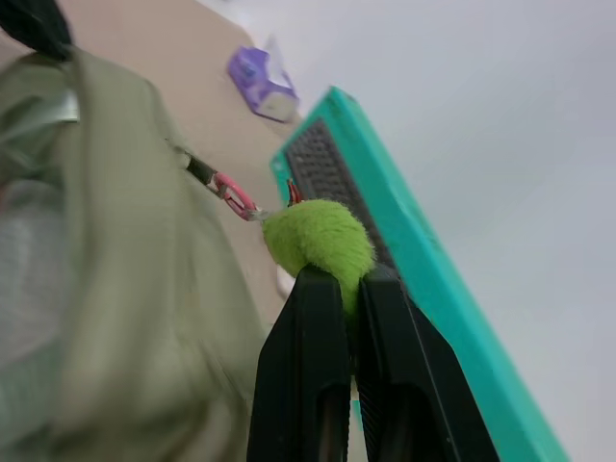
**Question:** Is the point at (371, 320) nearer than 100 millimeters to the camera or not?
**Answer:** yep

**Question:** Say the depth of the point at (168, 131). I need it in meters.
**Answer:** 0.196 meters

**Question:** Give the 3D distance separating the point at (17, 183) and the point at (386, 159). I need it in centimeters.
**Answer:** 37.9 centimeters

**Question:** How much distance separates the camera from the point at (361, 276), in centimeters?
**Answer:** 8.1 centimeters

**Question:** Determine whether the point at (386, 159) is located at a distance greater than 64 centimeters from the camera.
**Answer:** nope

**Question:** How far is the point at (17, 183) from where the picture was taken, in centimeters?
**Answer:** 18.9 centimeters

